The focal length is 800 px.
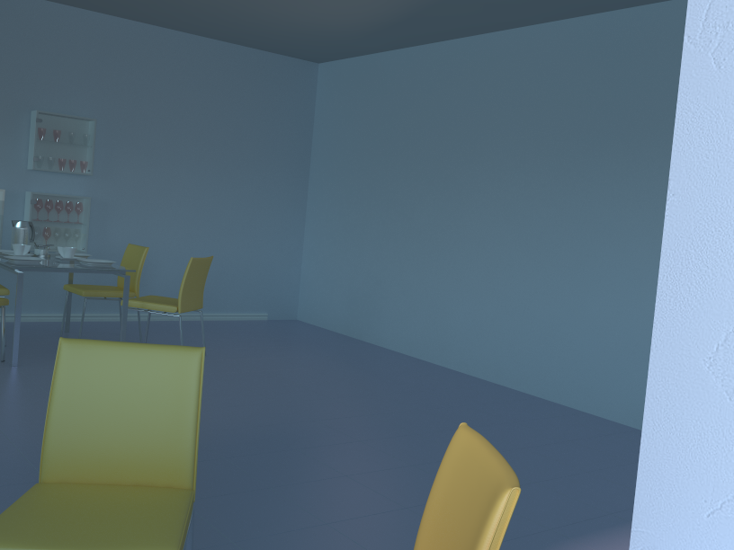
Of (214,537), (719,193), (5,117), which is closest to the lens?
(719,193)

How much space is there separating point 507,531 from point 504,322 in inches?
107

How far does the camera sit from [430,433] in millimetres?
4030

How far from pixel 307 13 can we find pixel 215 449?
355 centimetres

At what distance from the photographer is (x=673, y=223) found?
0.75 m

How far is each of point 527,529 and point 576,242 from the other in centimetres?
247

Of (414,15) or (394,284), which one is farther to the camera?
(394,284)

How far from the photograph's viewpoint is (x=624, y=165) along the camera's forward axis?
471 cm

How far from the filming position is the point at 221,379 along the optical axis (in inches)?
192

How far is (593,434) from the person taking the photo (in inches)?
169

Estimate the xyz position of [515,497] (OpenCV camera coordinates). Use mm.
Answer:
(206, 307, 1102)

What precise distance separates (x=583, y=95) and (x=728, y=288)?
462 cm

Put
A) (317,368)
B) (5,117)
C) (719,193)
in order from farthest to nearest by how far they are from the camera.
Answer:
1. (5,117)
2. (317,368)
3. (719,193)

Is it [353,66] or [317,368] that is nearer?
[317,368]

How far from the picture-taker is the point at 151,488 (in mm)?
1908

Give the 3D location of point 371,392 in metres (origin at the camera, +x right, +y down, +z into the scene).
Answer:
(0.03, 0.71, 4.87)

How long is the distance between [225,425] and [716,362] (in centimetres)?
337

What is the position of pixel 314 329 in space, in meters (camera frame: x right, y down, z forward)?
(-0.48, 0.50, 7.31)

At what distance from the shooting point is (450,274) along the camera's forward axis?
5.93m

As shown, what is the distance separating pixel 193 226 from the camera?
23.4 ft

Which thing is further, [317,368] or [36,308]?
[36,308]

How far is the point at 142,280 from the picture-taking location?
22.6 feet

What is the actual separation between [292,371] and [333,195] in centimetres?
250
